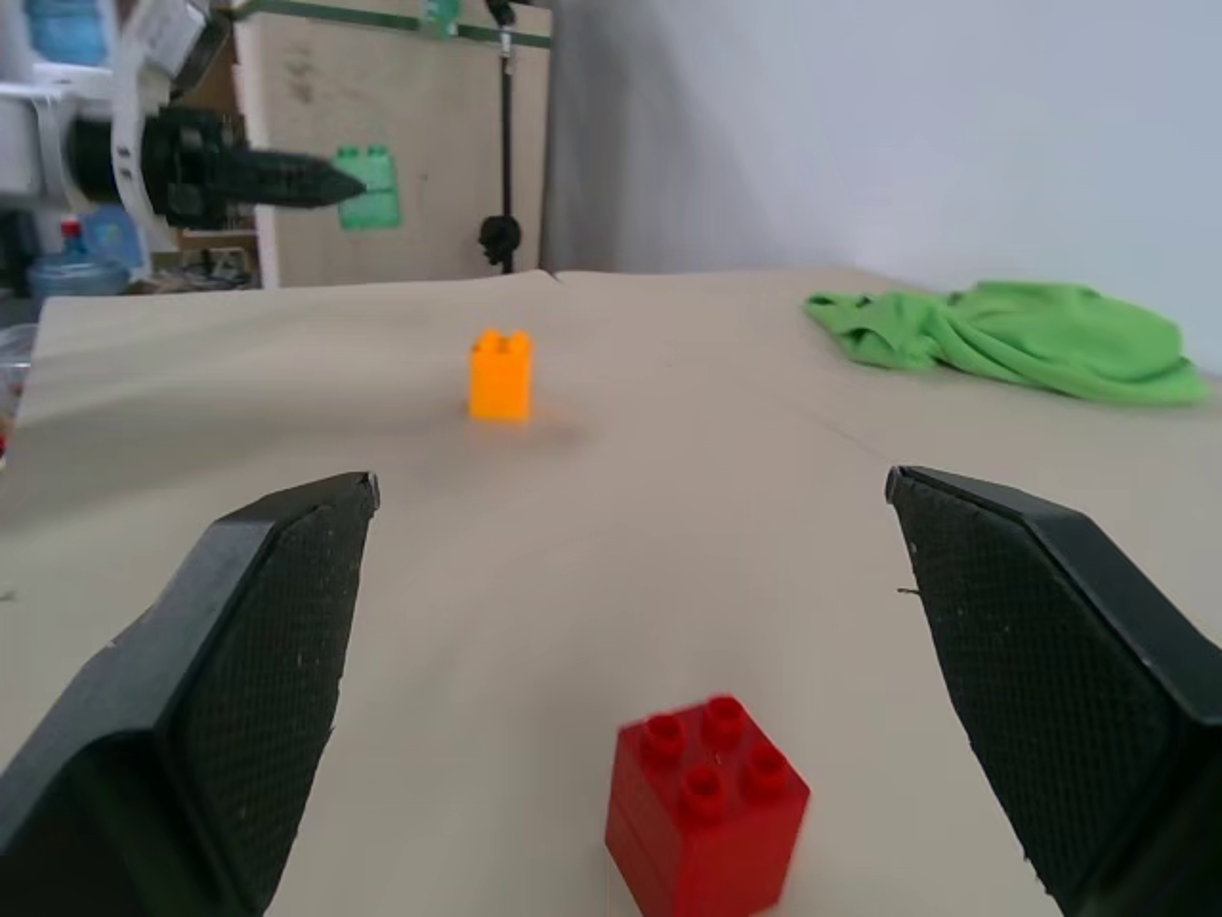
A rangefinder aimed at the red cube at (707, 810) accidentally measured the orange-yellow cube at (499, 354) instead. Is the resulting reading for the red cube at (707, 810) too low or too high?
too high

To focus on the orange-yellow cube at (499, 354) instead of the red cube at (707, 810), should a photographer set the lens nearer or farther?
farther

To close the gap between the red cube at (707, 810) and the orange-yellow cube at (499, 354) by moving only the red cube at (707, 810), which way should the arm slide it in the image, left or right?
left

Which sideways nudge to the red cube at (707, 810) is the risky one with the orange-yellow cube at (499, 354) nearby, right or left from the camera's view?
left

